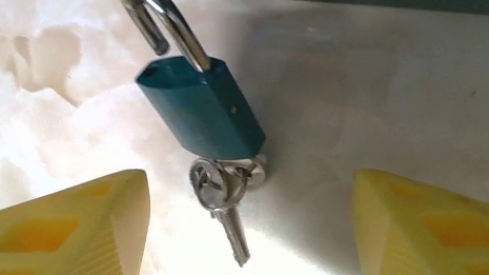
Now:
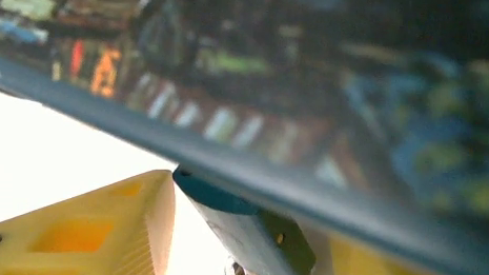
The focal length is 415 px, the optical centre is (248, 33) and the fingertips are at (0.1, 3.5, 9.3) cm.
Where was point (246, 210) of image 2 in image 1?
[195, 81]
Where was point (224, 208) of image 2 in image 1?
[178, 85]
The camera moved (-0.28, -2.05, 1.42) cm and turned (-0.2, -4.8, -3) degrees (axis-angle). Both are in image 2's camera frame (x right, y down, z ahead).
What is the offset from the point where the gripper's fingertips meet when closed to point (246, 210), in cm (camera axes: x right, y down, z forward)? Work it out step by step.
In image 1: (195, 81)
Lens distortion: small
With the camera's turn undone = (195, 81) rotated by (0.2, 4.8, 3) degrees = (228, 77)
Shift in y = 77 − 210 = -133 px
Pixels from centre = 77 − 33 = 44 px
Depth = (focal length × move down − pixels from centre × move ahead) ÷ shift = (415 × (-2.05) − 44 × 1.42) ÷ (-133) = (-850.75 − 62.48) ÷ (-133) = -913.23 ÷ (-133) = 6.9 cm
Right of the camera = (x − centre x) × depth ÷ focal length = (246 − 248) × 6.9 ÷ 415 = 0.0 cm
Down from the camera = (y − centre y) × depth ÷ focal length = (210 − 33) × 6.9 ÷ 415 = 2.9 cm
Offset = (right, down, depth) − fingertips = (0.0, 2.9, 6.9) − (0.1, 3.5, 9.3) = (-0.1, -0.6, -2.4) cm
Between the fingers? maybe
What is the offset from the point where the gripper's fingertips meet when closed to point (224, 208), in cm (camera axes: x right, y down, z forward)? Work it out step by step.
In image 1: (178, 85)
Lens distortion: small
With the camera's turn undone = (178, 85) rotated by (0.2, 4.8, 3) degrees = (211, 80)
Shift in y = 80 − 208 = -128 px
Pixels from centre = 80 − 33 = 47 px
Depth = (focal length × move down − pixels from centre × move ahead) ÷ shift = (415 × (-2.05) − 47 × 1.42) ÷ (-128) = (-850.75 − 66.74) ÷ (-128) = -917.49 ÷ (-128) = 7.2 cm
Right of the camera = (x − centre x) × depth ÷ focal length = (224 − 248) × 7.2 ÷ 415 = -0.4 cm
Down from the camera = (y − centre y) × depth ÷ focal length = (208 − 33) × 7.2 ÷ 415 = 3.0 cm
Offset = (right, down, depth) − fingertips = (-0.4, 3.0, 7.2) − (0.1, 3.5, 9.3) = (-0.5, -0.5, -2.1) cm
Between the fingers? maybe
